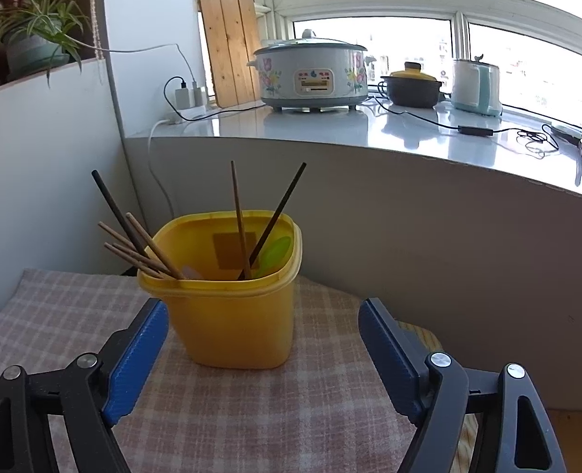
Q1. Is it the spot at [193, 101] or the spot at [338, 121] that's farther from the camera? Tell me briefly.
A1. The spot at [193, 101], by depth.

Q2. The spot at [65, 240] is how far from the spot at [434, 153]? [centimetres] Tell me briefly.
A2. Around 68.2 cm, point to point.

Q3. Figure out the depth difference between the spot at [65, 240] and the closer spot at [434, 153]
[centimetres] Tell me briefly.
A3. Looks like 18.1 cm.

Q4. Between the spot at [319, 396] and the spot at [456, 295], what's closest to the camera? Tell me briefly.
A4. The spot at [319, 396] is closest.

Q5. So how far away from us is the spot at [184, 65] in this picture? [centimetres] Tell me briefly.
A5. About 62.7 cm.

